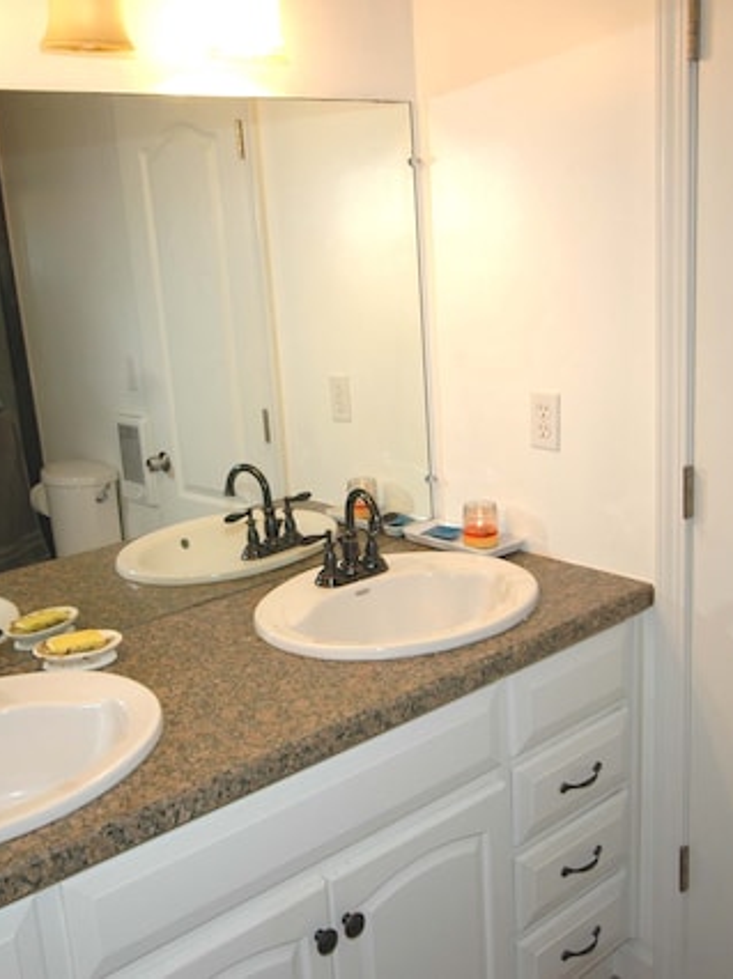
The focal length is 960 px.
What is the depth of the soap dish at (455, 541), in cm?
212.3
